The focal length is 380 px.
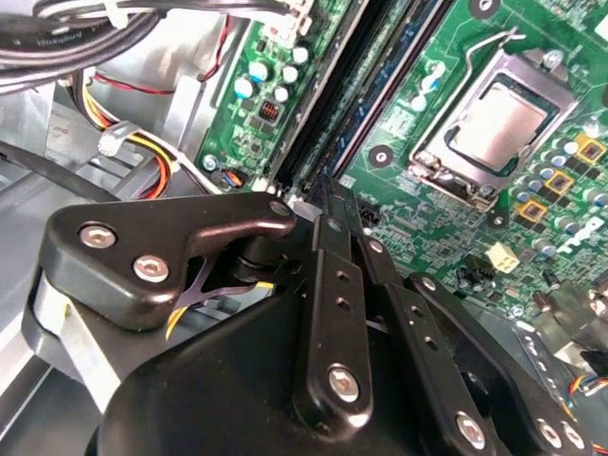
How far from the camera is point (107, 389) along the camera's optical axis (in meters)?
0.066

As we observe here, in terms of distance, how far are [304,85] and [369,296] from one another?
0.097 metres

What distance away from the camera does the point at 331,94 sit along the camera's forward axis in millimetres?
166

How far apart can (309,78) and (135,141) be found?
8.0 cm

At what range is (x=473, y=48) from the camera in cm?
15.4

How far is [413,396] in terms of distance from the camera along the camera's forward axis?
0.248 ft

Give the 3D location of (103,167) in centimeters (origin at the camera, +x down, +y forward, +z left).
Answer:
(-3.1, 19.9, 10.6)

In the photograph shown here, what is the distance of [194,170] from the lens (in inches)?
7.17

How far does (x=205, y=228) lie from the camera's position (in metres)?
0.094

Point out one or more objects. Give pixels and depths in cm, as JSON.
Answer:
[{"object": "processor socket", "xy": [499, 128], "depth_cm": 17.0}]

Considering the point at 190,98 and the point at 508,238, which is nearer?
the point at 190,98

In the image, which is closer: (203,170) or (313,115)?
(313,115)

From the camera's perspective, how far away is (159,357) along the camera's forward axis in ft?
0.208

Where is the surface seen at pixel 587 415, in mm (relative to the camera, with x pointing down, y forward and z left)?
(99, 193, -148)

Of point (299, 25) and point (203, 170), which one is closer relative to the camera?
point (299, 25)

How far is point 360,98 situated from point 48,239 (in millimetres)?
137

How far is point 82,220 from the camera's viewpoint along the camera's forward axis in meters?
0.077

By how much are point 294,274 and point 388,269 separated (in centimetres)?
3.1
